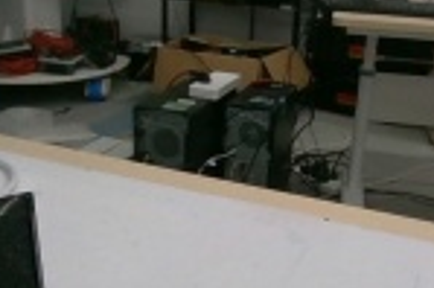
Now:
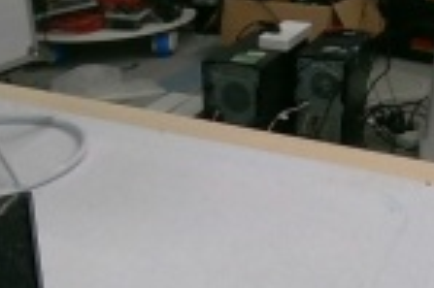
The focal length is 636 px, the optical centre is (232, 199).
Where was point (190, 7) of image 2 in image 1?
[124, 54]
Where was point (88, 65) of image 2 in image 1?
[20, 107]
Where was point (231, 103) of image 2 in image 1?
[161, 148]
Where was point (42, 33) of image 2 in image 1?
out of view
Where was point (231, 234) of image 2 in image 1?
[148, 260]
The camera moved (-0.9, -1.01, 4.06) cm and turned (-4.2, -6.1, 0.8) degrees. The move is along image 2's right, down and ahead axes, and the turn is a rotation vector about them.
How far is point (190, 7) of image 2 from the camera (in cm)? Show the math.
Match in image 1: (124, 54)
Lens distortion: small
Corrected for the turn = (124, 54) rotated by (4.2, 6.1, -0.8) degrees = (189, 7)
Parallax in x = 189 - 190 = -1 px, too small to triangulate
Depth by eye ~ 317.5 cm
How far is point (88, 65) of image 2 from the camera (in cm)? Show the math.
Match in image 1: (20, 107)
Lens distortion: small
Corrected for the turn = (20, 107) rotated by (4.2, 6.1, -0.8) degrees = (89, 65)
Parallax in x = 89 - 88 = 1 px, too small to triangulate
Depth by eye ~ 288.6 cm
